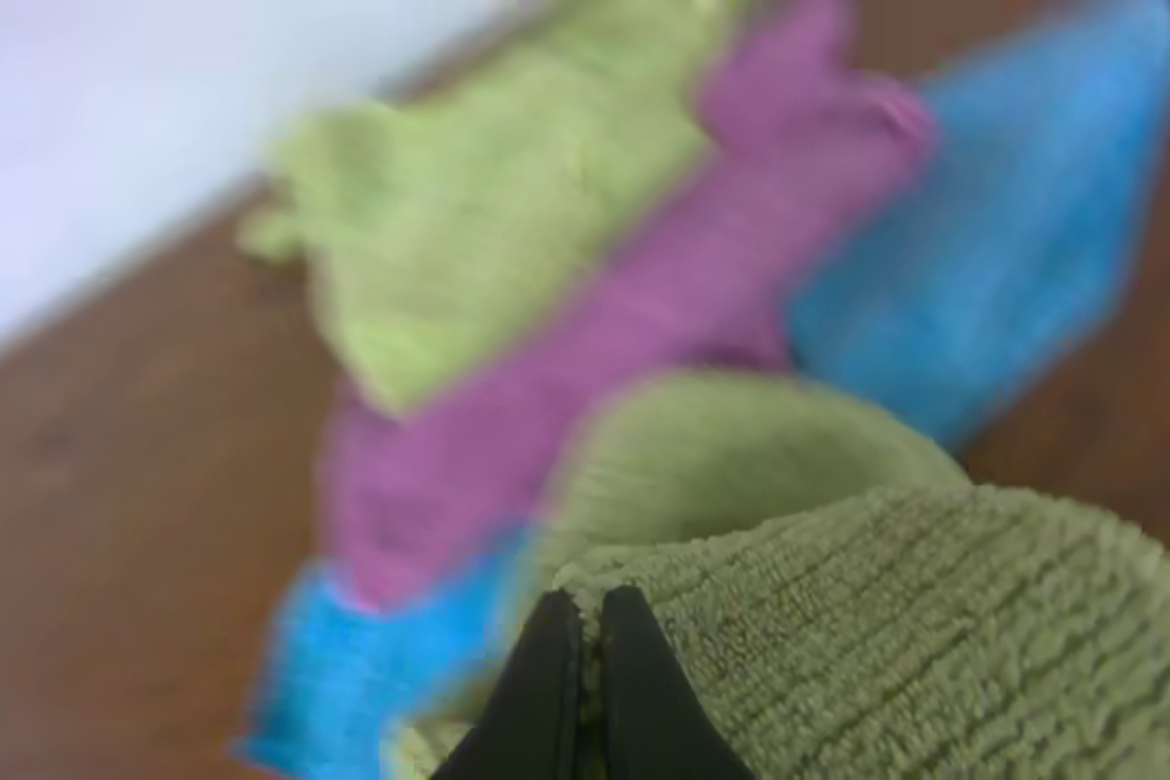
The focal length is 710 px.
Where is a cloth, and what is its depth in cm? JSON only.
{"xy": [965, 291], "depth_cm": 19.1}
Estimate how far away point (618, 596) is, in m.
0.09
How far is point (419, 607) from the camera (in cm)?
21.3
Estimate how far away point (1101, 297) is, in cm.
19.9
